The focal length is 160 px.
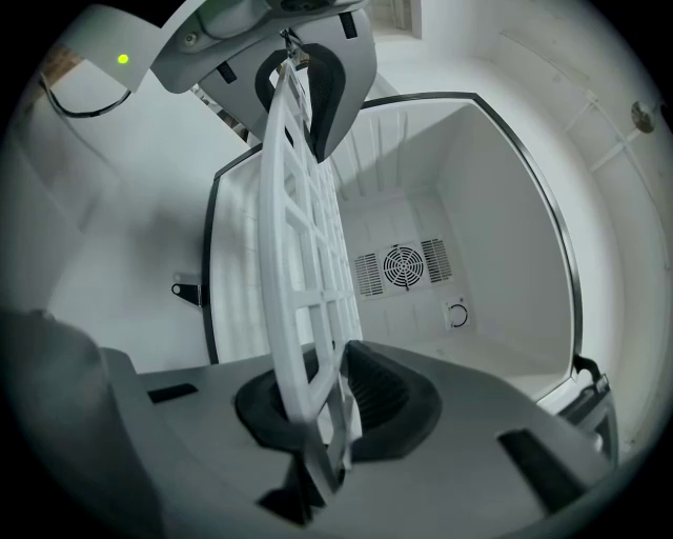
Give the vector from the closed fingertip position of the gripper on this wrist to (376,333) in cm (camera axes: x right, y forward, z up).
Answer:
(7.9, 20.3, -8.9)

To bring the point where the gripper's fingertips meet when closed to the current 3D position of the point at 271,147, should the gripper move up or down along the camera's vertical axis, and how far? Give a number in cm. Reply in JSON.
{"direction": "up", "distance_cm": 10.7}

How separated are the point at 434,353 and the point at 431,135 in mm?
371

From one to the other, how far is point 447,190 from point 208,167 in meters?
0.49

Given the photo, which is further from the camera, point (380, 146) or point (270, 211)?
point (380, 146)

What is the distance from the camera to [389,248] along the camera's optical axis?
12.85 inches

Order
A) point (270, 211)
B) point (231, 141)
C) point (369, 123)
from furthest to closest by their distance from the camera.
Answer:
point (231, 141)
point (369, 123)
point (270, 211)

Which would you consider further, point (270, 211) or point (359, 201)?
point (359, 201)

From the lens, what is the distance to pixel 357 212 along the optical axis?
0.36 m

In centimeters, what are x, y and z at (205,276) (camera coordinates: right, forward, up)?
(-20.2, 19.2, -1.8)

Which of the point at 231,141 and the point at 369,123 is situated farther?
the point at 231,141

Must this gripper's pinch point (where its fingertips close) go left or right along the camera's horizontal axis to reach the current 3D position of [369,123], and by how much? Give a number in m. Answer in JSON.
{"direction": "right", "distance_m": 0.044}

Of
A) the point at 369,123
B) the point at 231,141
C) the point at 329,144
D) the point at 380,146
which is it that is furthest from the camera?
the point at 231,141

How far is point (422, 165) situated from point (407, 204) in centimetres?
9.1

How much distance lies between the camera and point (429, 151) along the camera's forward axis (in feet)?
0.72

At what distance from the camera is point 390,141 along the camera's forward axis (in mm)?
203

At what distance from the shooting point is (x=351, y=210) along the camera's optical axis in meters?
0.36

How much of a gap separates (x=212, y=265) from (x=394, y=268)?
0.32 meters

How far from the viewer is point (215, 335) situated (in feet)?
0.57

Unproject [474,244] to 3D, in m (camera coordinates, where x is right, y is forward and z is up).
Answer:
(0.235, 0.233, 0.034)

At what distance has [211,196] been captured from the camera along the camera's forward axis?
21.3 centimetres

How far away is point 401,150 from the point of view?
220 millimetres

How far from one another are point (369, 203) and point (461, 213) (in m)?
0.19

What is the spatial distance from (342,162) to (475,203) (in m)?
0.23

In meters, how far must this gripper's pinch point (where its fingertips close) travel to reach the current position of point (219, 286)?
0.19

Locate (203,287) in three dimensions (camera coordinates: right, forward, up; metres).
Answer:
(-0.207, 0.192, -0.035)

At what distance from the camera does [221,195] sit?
0.21 metres
